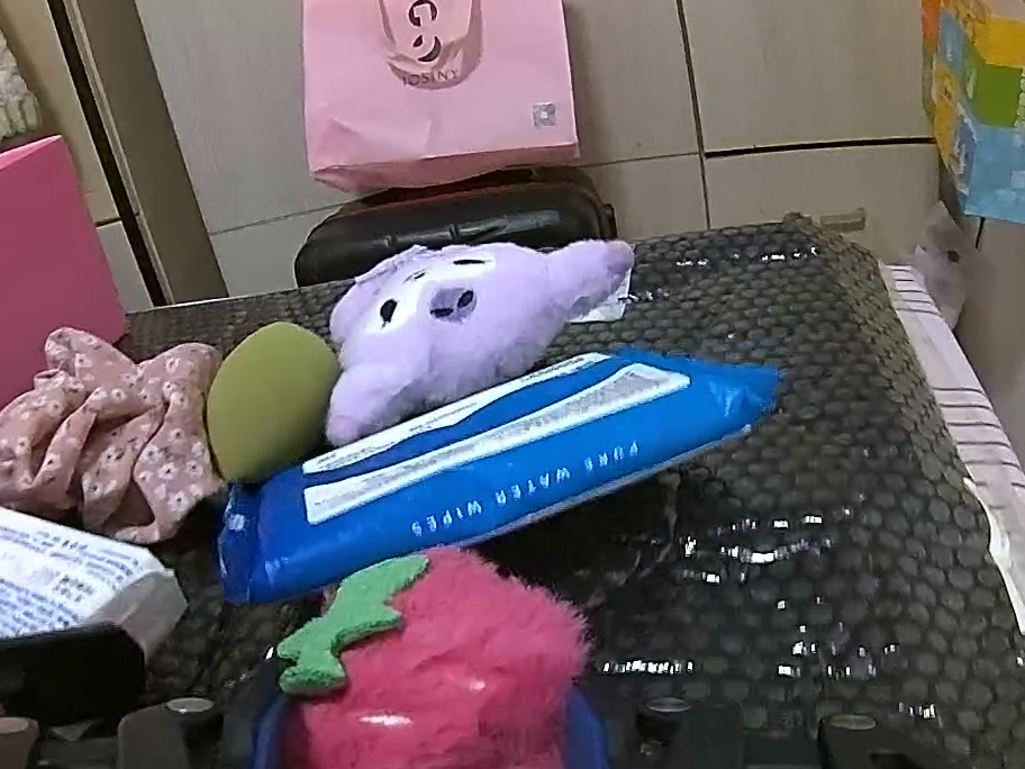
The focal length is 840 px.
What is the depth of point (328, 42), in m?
0.89
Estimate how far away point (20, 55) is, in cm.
110.3
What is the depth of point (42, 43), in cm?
109.4
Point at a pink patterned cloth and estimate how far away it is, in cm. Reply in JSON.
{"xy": [108, 437], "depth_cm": 23.5}
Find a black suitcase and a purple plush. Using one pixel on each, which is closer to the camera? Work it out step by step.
Black suitcase: at (538, 209), depth ≈ 86.6 cm
Purple plush: at (426, 331), depth ≈ 25.0 cm
Comparison: 25.0 < 86.6
Answer: purple plush
